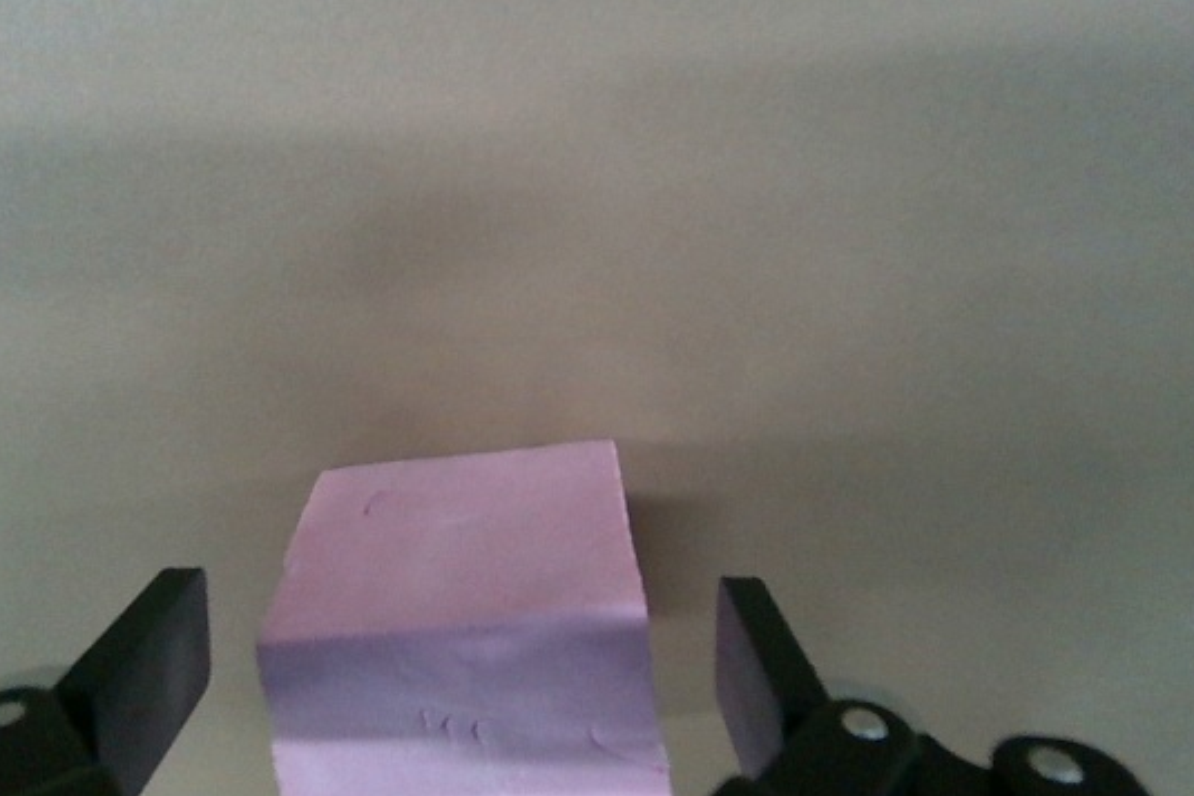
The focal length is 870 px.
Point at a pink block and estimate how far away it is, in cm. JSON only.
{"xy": [454, 641], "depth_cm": 12.9}
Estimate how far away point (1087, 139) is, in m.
0.157
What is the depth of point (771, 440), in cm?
18.0
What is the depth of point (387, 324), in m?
0.172
